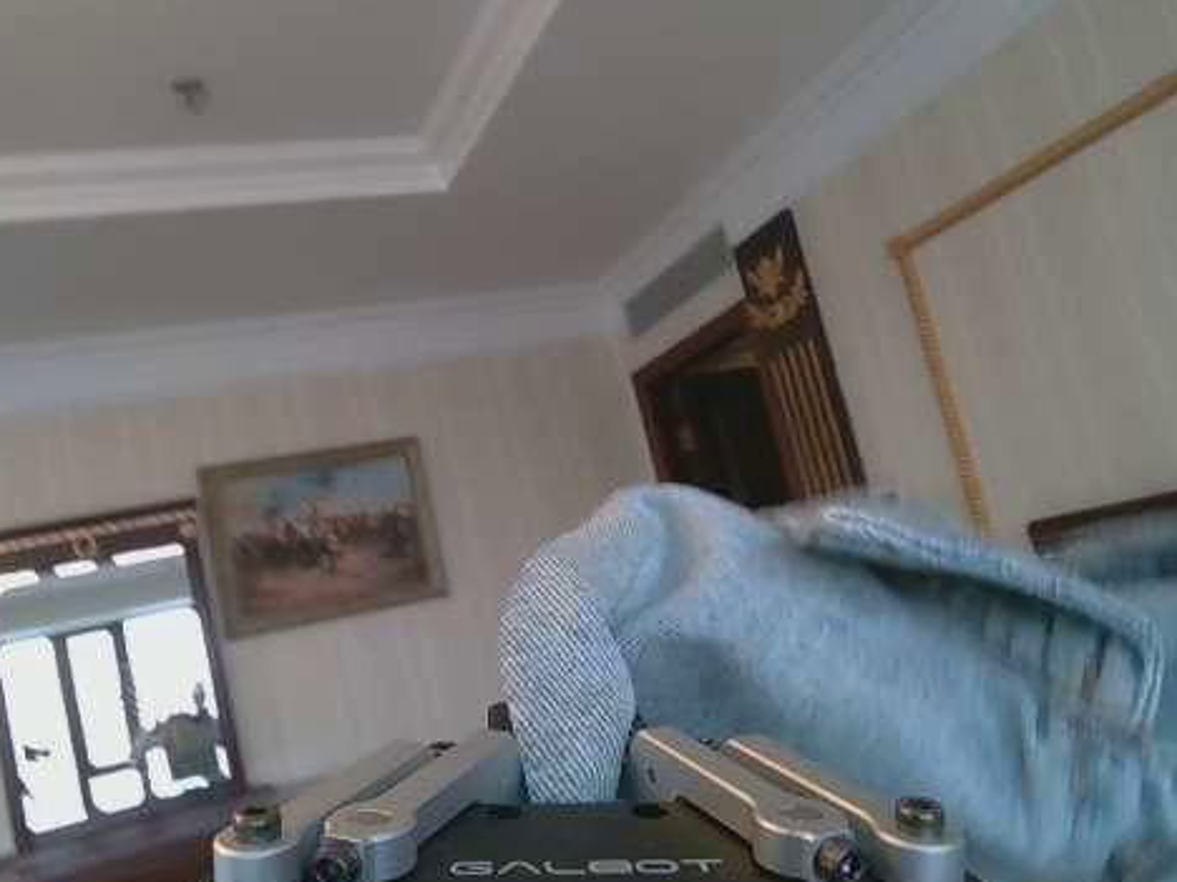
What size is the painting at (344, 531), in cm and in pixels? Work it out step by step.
True span ≈ 81.8 cm
Opposite edges: (203, 556), (431, 516)
Span in pixels = √((431 − 203)² + (556 − 516)²) = 231 px
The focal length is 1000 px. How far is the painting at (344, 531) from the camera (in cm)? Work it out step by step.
Distance from the camera = focal length × true span / span in pixels = 1000 × 81.8 / 231 = 354.1 cm
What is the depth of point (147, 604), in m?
3.26
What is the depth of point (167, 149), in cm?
254.5
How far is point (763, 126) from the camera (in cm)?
293.3
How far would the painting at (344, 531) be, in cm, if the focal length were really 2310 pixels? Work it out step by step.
Distance from the camera = focal length × true span / span in pixels = 2310 × 81.8 / 231 = 818.0 cm
